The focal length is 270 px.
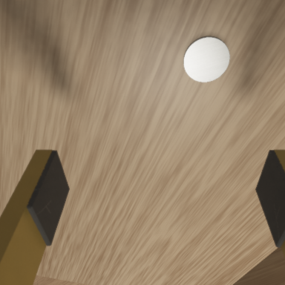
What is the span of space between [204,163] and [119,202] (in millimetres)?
73

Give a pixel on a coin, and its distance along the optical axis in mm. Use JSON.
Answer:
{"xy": [206, 59], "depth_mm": 133}

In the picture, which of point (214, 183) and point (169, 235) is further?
point (169, 235)

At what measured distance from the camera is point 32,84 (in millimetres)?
148

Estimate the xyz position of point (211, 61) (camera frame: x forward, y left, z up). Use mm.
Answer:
(133, -35, 41)

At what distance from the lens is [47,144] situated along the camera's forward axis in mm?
174

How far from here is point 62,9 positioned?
4.89 inches

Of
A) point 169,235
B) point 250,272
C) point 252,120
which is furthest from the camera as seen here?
point 250,272

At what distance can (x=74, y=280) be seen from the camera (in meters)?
0.285

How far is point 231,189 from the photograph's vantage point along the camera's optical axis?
192mm

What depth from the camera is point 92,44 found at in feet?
0.438

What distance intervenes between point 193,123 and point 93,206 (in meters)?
0.106

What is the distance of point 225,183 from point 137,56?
10.9 cm

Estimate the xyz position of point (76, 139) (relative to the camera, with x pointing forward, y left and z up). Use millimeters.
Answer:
(170, 41, 2)

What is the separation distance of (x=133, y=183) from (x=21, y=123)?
8.3 centimetres

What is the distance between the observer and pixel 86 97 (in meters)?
0.151

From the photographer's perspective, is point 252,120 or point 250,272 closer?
point 252,120

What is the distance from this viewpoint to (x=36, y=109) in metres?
0.158
